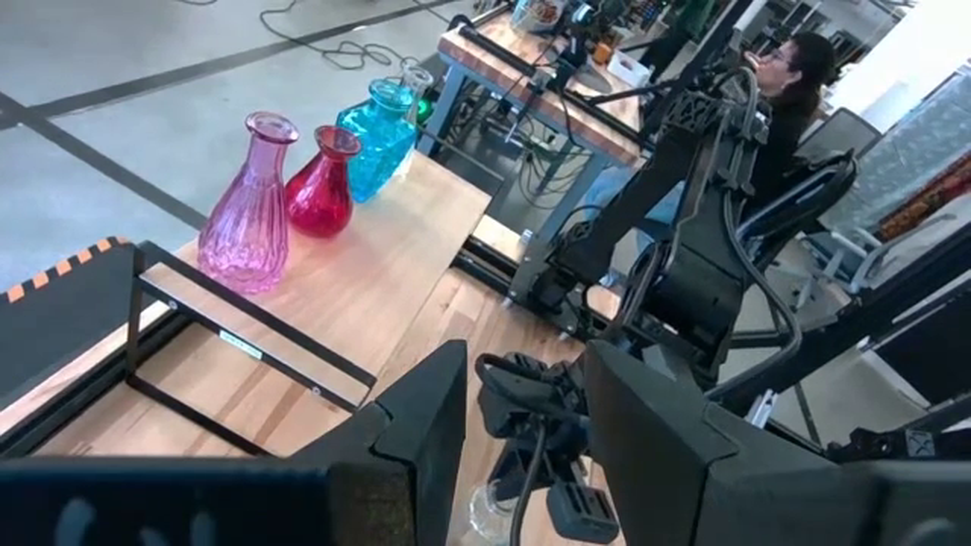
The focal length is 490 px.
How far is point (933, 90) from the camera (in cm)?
447.3
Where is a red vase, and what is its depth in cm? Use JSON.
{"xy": [319, 202], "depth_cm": 47.0}
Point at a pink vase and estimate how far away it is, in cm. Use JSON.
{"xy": [245, 229], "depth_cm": 38.2}
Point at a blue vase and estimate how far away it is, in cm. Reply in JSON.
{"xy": [375, 120], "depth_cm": 50.3}
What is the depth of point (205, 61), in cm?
241.7
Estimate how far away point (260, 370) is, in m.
0.526
